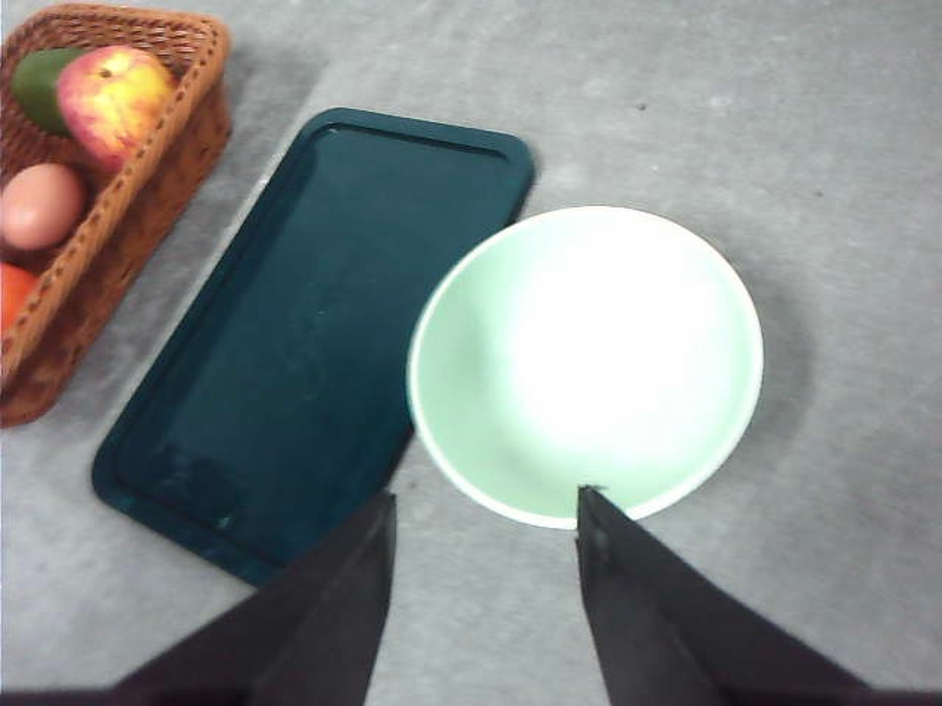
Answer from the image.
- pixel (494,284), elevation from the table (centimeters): 3
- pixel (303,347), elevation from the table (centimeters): 0
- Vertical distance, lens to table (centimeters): 29
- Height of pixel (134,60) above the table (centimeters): 7
